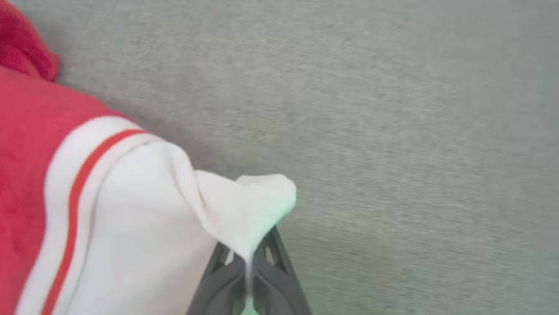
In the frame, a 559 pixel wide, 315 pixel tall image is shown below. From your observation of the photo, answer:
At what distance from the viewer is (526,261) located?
176mm

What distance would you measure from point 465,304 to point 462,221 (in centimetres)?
4.1

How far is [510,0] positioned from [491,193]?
0.167m

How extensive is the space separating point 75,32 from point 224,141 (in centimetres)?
11.3

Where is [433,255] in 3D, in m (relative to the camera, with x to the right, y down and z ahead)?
(0.078, 0.050, 0.168)

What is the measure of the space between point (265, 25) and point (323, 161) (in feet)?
0.307

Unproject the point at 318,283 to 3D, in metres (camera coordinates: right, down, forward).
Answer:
(0.019, 0.061, 0.153)

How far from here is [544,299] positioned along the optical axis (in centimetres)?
17.2

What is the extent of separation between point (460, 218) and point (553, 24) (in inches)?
7.50

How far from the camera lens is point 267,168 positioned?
16.6 centimetres

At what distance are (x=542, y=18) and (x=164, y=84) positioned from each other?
11.20 inches

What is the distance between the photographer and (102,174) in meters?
0.099

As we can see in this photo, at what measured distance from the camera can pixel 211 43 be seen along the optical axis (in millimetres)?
187

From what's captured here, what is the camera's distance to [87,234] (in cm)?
10.1

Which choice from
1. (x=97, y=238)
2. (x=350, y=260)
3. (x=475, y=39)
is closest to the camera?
(x=97, y=238)

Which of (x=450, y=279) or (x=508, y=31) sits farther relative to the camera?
(x=508, y=31)

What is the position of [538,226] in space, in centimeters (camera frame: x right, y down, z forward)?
(14.3, 3.8, 18.5)

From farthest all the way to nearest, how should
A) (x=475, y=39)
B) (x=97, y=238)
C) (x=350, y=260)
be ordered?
1. (x=475, y=39)
2. (x=350, y=260)
3. (x=97, y=238)

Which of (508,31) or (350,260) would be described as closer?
(350,260)

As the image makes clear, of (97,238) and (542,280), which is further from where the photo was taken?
(542,280)

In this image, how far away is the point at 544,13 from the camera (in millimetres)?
259

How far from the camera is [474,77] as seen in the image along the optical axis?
0.215 meters

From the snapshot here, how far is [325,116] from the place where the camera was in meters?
0.182
